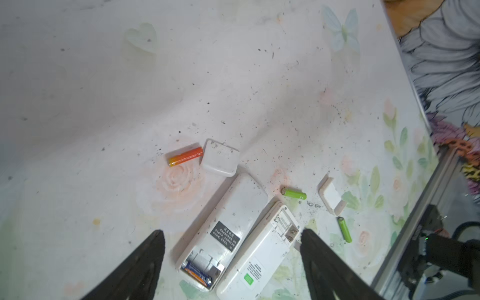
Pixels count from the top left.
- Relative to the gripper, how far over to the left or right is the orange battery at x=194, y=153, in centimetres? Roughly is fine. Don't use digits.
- Five centimetres to the left
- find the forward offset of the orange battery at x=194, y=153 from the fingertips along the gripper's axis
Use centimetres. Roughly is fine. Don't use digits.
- Twelve centimetres
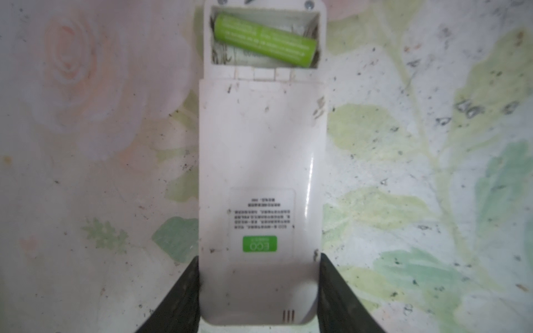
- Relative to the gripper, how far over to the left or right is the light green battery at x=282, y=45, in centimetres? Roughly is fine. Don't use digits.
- One centimetre to the right
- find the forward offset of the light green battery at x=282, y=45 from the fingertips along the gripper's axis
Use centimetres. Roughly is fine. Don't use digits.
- Three centimetres
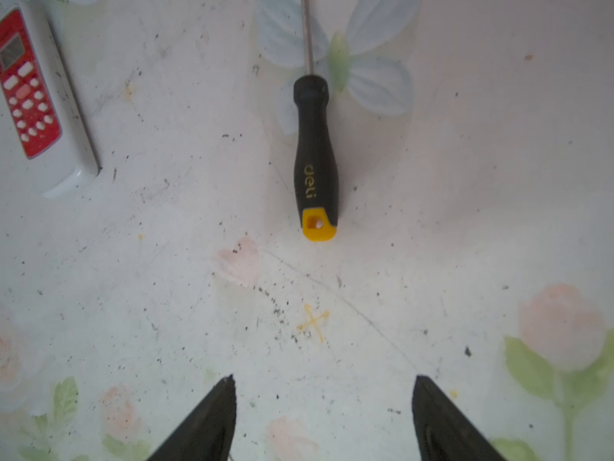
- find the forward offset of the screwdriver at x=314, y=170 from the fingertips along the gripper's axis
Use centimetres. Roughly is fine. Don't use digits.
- Eight centimetres
